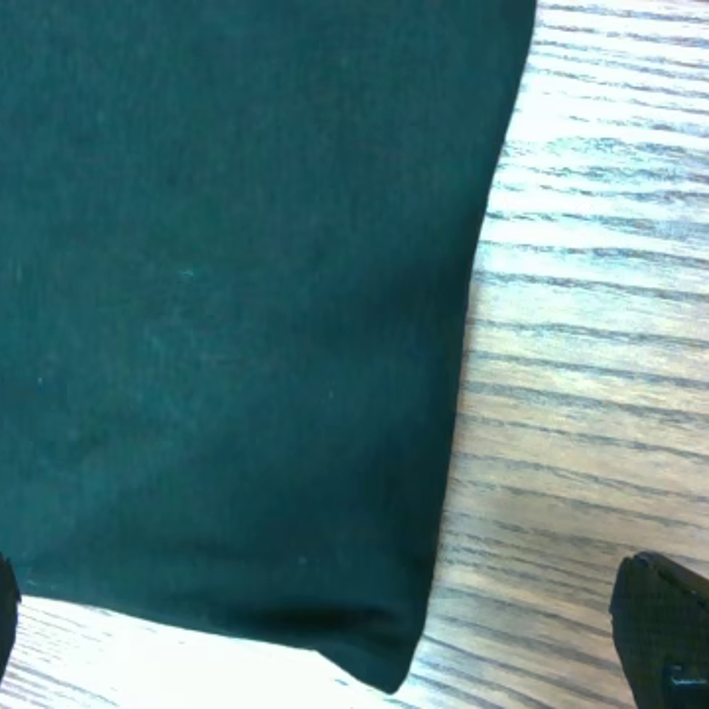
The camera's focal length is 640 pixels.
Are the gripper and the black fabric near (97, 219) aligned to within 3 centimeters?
No

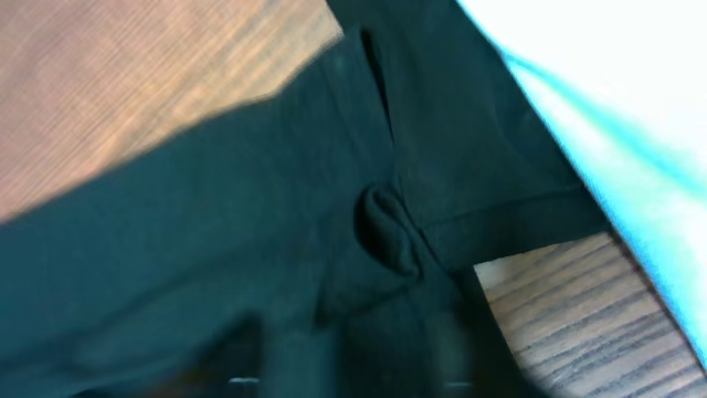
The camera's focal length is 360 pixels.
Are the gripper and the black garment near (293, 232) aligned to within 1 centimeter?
No

